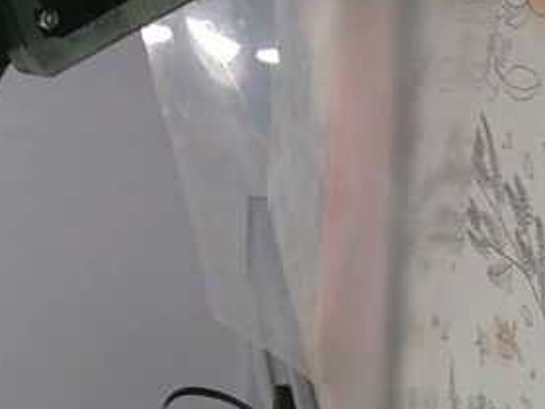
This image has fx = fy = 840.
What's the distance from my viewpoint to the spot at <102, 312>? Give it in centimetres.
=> 80.2 centimetres
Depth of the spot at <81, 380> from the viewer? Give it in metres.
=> 0.843 metres
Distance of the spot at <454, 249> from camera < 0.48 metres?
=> yes
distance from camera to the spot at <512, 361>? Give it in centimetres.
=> 21.3 centimetres
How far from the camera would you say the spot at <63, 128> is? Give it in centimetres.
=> 69.5 centimetres
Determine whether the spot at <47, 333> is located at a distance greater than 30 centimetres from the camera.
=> yes
